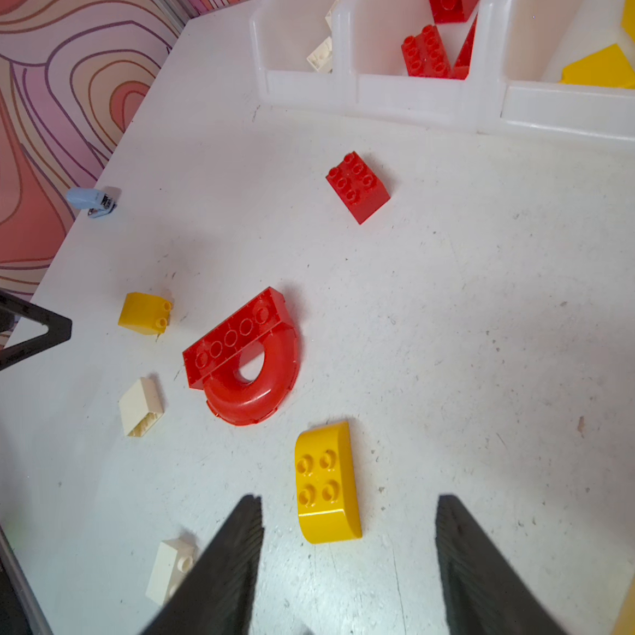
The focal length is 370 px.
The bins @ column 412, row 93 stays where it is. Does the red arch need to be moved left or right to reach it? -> right
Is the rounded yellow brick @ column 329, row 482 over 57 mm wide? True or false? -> false
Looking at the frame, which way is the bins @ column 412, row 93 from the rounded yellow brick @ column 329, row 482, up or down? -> up
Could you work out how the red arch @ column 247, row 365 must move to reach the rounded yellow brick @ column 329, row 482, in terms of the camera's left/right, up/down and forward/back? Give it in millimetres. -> 72 right, 52 down, 88 back
